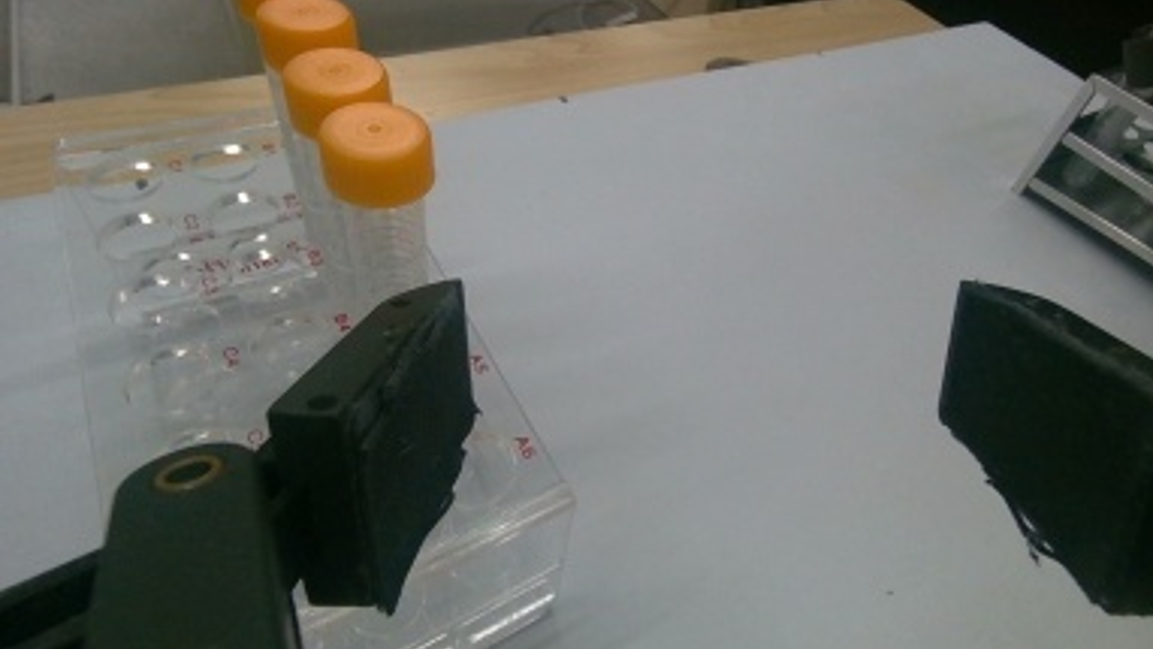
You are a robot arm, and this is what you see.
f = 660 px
The breadth of the orange cap near (x=375, y=137) is about 2.0 cm.
